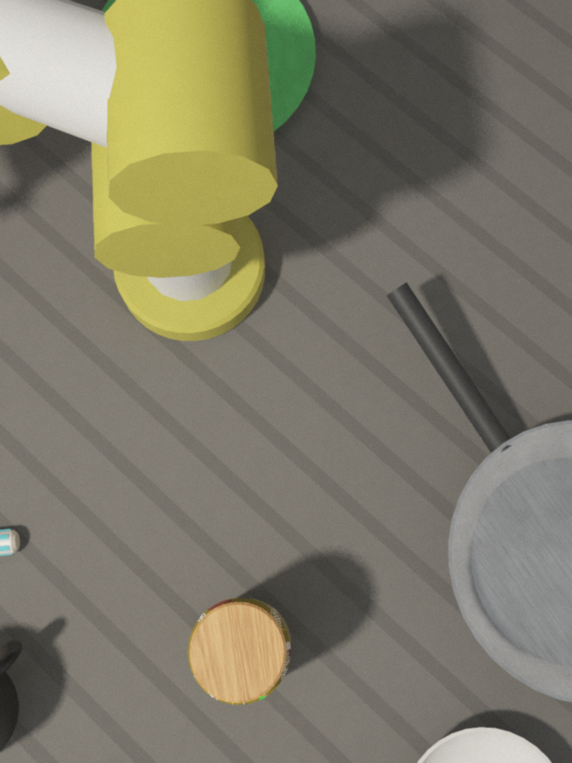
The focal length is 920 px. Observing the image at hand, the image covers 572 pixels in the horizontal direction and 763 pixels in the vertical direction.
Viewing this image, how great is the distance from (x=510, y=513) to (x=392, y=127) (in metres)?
0.402

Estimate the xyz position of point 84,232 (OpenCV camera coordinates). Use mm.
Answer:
(-199, -147, 907)

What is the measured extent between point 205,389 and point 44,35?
369 mm

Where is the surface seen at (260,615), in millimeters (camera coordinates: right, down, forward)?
(-19, 176, 689)

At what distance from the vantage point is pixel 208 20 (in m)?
0.564

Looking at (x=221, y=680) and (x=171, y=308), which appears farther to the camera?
(x=171, y=308)

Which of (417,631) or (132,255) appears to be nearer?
(132,255)

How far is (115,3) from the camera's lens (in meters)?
0.584

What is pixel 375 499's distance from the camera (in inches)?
33.19

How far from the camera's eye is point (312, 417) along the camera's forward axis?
2.827ft

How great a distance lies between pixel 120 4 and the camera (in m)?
0.579

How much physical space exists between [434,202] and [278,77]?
0.676 ft

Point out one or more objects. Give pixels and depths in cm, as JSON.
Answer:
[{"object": "jar", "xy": [240, 650], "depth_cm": 68.3}]

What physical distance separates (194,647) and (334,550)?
191 millimetres

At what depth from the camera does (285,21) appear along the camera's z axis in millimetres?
948

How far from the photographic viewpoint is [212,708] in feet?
2.629

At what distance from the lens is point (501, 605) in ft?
2.677
